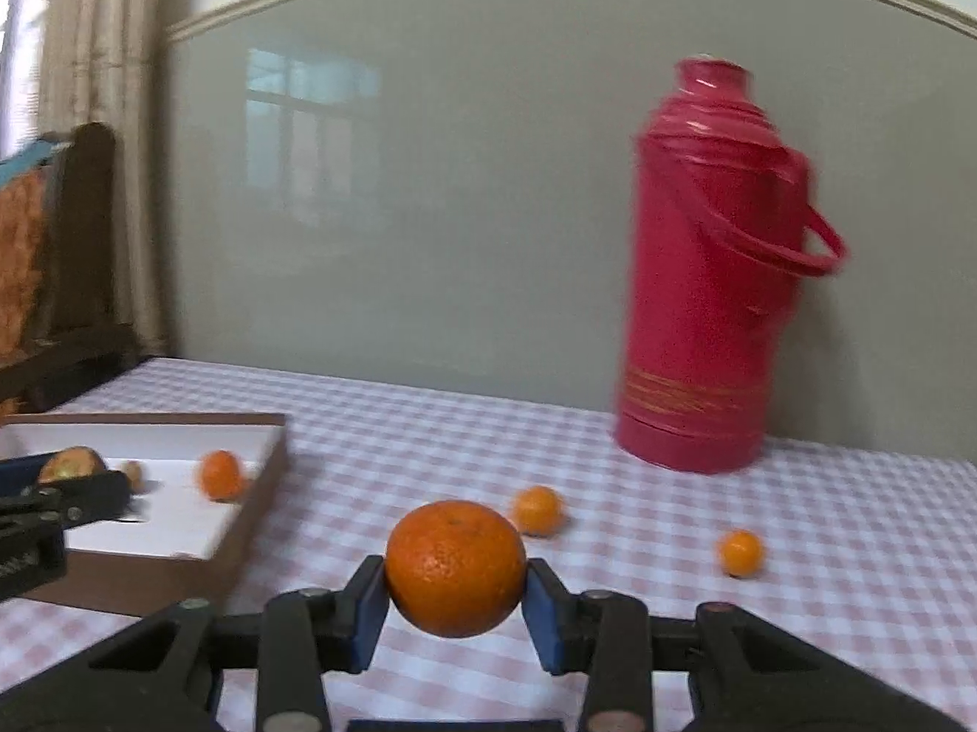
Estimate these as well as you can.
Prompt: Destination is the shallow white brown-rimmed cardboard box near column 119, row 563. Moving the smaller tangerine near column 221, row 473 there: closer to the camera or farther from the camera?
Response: closer

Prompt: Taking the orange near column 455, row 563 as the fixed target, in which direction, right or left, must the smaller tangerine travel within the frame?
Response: right

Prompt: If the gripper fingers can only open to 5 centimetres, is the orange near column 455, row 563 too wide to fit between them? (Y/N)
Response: N

